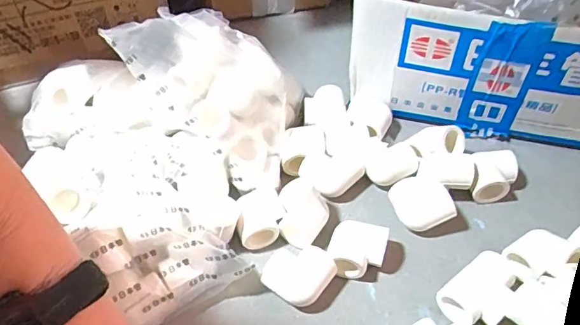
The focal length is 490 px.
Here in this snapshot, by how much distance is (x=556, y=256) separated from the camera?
426mm

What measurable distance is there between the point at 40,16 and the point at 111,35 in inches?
8.92

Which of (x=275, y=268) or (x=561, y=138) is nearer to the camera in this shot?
(x=275, y=268)

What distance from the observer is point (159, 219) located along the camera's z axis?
409 mm

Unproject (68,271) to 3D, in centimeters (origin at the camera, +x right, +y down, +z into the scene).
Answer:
(-13.5, 6.6, 29.8)

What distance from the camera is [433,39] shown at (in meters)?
0.496

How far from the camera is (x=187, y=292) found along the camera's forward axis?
414 millimetres

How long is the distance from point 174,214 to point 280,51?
37.2cm

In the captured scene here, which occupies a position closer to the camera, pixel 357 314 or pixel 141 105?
pixel 357 314

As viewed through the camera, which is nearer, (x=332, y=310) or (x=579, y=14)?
(x=332, y=310)

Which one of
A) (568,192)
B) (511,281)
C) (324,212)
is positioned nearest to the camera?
(511,281)

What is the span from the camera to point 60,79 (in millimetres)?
536

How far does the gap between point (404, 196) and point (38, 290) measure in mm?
332

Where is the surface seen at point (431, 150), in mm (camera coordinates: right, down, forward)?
(147, -13, 508)

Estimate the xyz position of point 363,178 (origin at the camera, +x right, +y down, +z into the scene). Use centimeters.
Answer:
(7.8, 1.7, 52.0)

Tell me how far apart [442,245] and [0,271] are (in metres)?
0.370

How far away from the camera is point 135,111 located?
20.43 inches

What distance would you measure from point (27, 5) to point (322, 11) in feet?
1.284

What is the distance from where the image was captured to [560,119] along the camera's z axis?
52.5 cm

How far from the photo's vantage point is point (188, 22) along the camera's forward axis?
1.628 feet

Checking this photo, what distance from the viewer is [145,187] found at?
1.384 ft

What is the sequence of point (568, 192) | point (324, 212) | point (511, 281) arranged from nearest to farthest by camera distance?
point (511, 281) → point (324, 212) → point (568, 192)

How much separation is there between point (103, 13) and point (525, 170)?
1.744 feet
